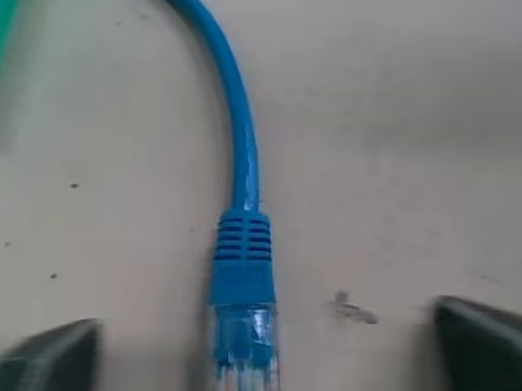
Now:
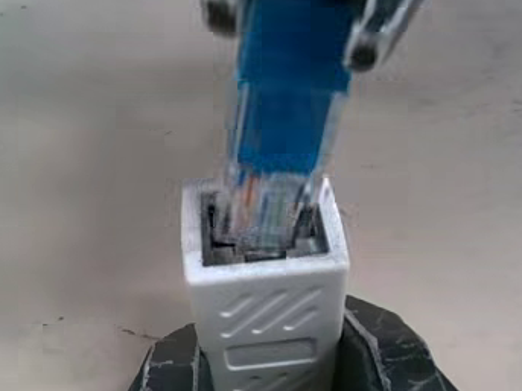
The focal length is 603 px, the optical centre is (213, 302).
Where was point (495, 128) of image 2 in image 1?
out of view
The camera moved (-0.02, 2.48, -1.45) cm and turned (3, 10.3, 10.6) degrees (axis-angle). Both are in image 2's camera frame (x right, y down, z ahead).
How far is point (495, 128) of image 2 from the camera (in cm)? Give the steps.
Match in image 1: out of view, so can't triangulate
Depth by eye ≈ 12.9 cm
